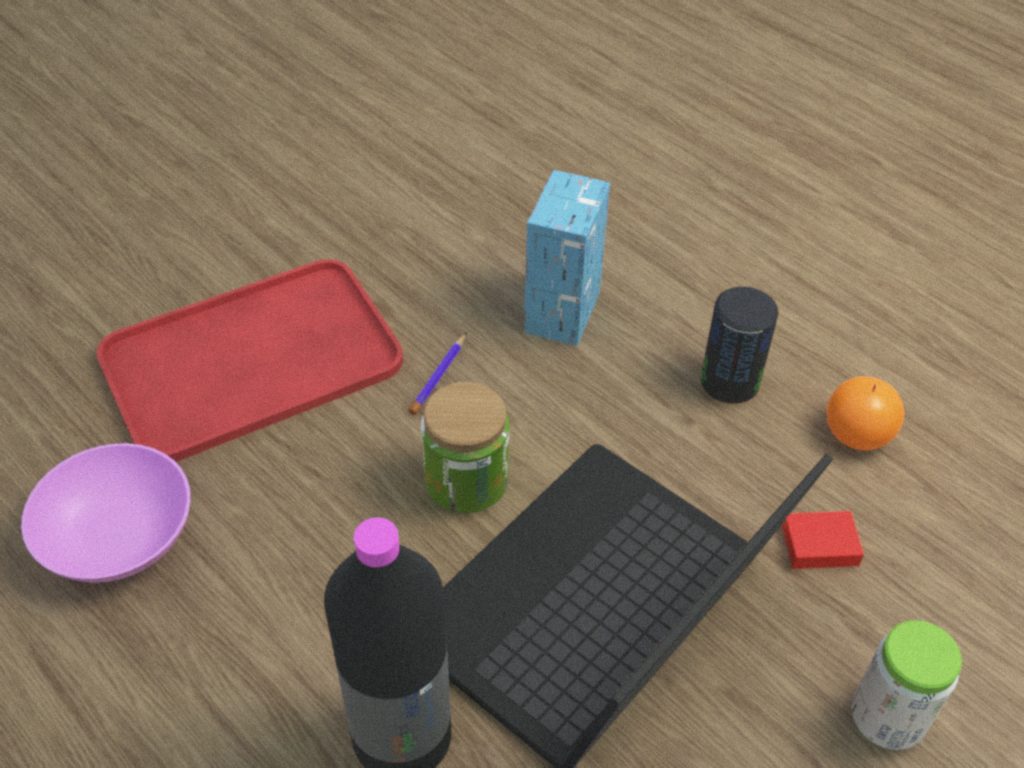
- Compute the norm of the vector from the surface at (372, 734) to the pencil at (436, 376). Measure in cm. No need to be exact. Leave out the unit.
= 46
- I want to know how far the pencil at (436, 376) is from the camera. Measure in cm. No need to be exact. Leave out the unit.
= 132
- Distance of the laptop at (589, 600) relative to the tray at (247, 358), in cm? No need to be exact. Leave out the unit.
= 49
